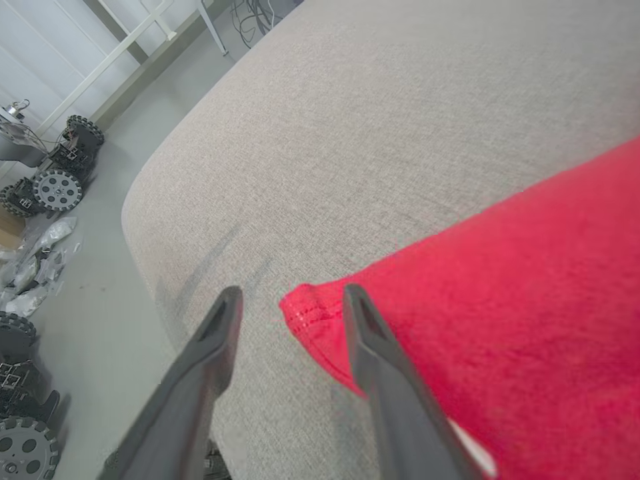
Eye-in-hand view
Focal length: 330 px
Tell me which of pixel (269, 364) and pixel (147, 197) is more distant from the lens.
It would be pixel (147, 197).

Can you tell how far pixel (333, 434) is from the camera? Give it in inches.
5.3 inches from the camera.

So how far away from us is pixel (487, 186) in this picture? Give it in inches.
Roughly 6.4 inches from the viewpoint.

